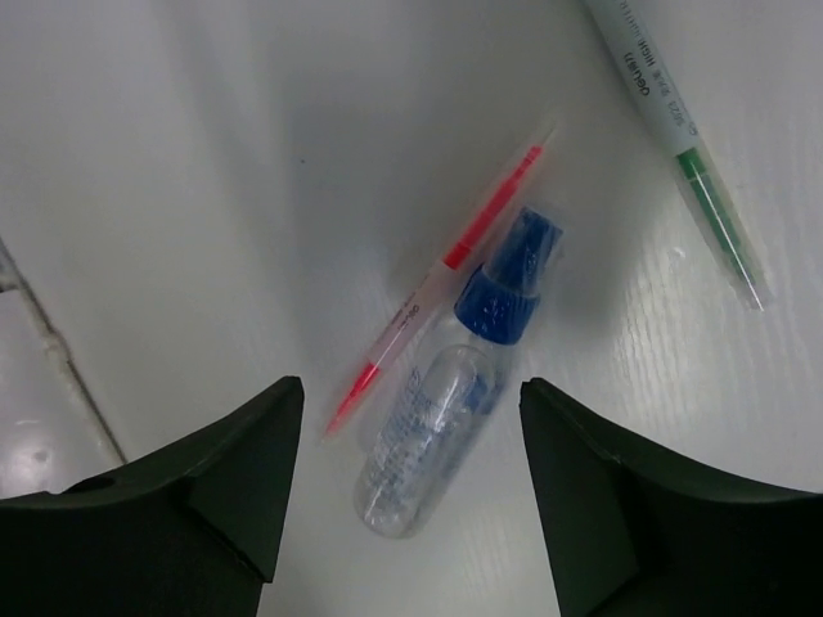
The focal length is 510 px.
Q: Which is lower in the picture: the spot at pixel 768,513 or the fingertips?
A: the spot at pixel 768,513
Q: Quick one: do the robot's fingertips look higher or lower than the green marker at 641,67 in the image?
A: lower
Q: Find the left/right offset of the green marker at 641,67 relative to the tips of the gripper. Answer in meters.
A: 0.063 m right
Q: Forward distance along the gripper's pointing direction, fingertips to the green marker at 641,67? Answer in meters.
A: approximately 0.057 m
